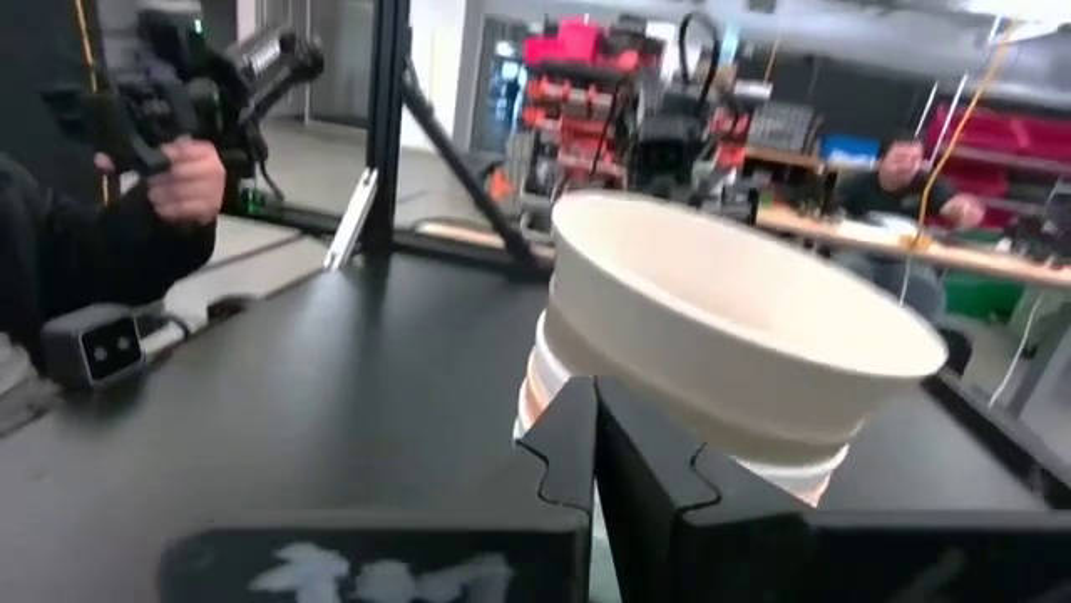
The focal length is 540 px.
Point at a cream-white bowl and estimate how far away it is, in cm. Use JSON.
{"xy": [775, 345], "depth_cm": 16.2}
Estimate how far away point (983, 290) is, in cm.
302.7
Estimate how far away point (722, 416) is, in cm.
18.0
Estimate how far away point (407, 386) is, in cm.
43.7
